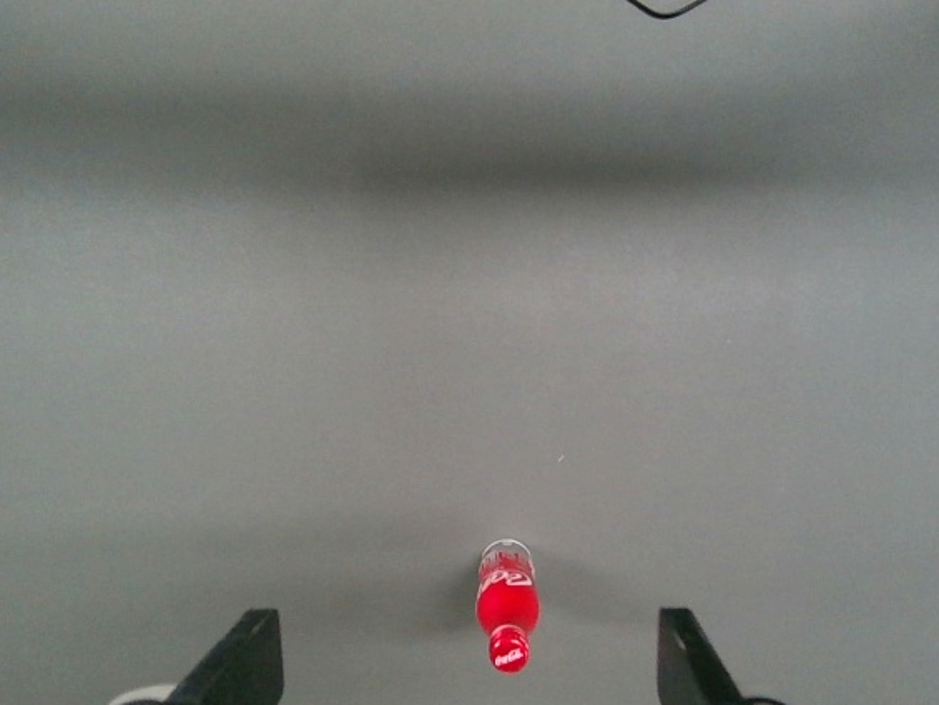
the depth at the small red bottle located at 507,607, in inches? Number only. 21
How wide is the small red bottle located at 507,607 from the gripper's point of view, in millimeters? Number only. 54
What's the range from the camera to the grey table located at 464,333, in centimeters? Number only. 62
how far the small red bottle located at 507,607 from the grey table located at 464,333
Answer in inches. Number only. 10
